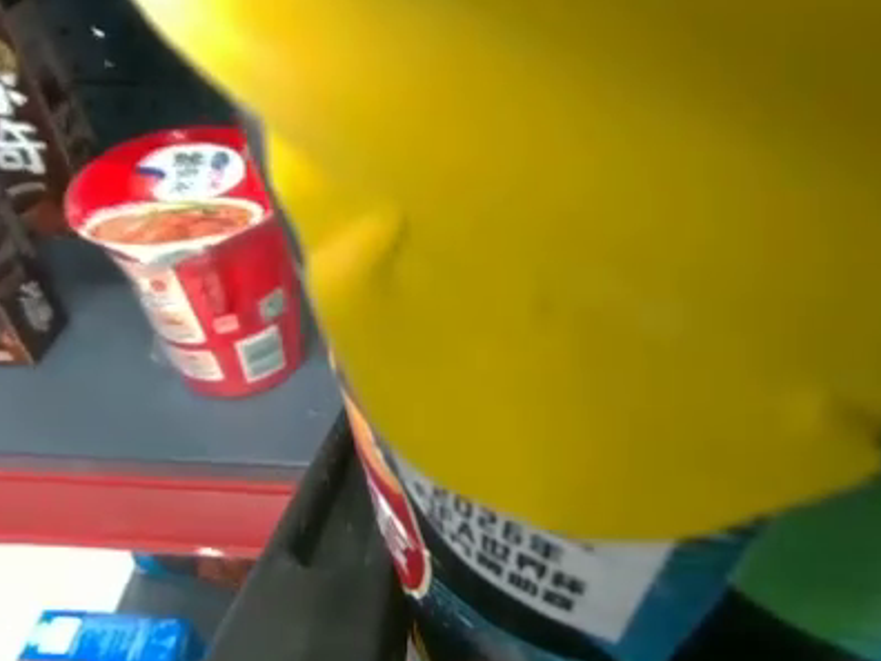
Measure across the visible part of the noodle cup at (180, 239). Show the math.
Real size ≈ 12.8 cm
Endpoints: (138, 139), (247, 393)
Size in pixels = √((247 − 138)² + (393 − 139)²) = 276 px
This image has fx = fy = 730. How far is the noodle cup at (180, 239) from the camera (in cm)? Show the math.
Distance = focal length × real size / size in pixels = 730 × 12.8 / 276 = 33.9 cm
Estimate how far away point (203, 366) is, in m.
0.347
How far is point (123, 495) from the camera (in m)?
0.340
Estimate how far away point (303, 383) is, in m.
0.376
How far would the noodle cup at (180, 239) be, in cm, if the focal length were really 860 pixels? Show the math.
Distance = focal length × real size / size in pixels = 860 × 12.8 / 276 = 39.9 cm
